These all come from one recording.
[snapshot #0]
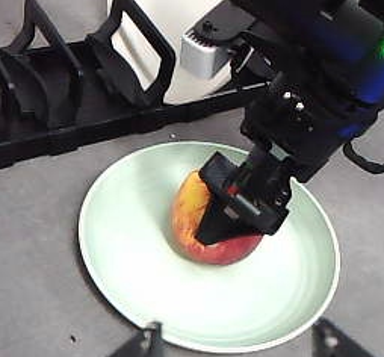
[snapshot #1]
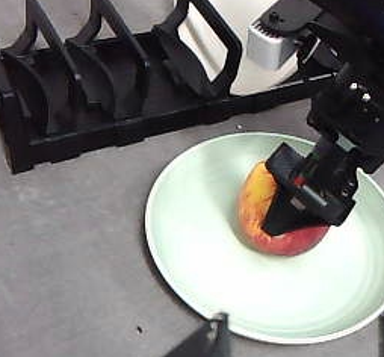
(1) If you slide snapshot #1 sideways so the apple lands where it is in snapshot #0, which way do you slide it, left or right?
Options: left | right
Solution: left
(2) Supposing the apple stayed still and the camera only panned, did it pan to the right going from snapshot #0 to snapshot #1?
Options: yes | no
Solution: no
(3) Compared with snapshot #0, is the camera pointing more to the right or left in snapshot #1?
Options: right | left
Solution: left
